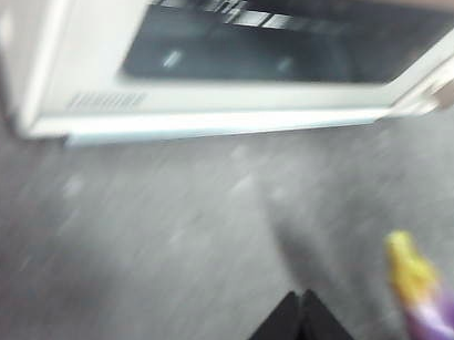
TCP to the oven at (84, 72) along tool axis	0.155 metres.
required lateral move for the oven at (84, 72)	Left.
